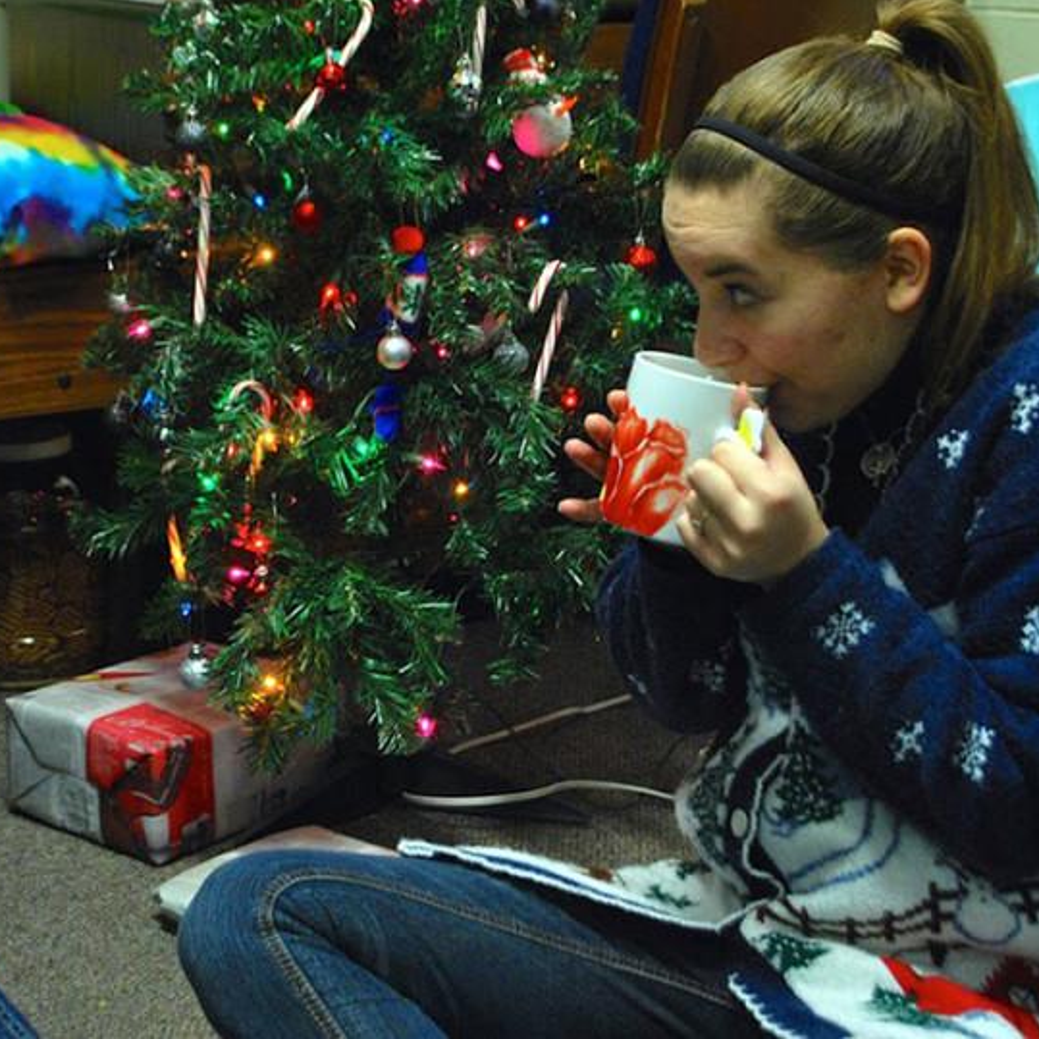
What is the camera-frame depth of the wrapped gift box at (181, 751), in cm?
200.4
